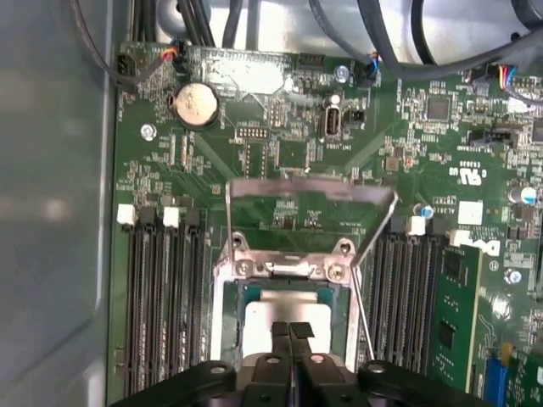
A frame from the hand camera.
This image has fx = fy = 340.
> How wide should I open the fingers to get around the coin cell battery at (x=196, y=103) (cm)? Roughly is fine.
roughly 2 centimeters
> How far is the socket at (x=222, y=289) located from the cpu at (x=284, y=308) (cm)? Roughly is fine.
Around 3 centimeters.
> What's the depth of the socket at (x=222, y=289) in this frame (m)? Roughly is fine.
Estimated at 0.17 meters.
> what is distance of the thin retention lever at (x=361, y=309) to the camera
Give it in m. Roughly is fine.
Close to 0.18 meters.
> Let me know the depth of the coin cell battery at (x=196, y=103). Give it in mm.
It's 163 millimeters away.
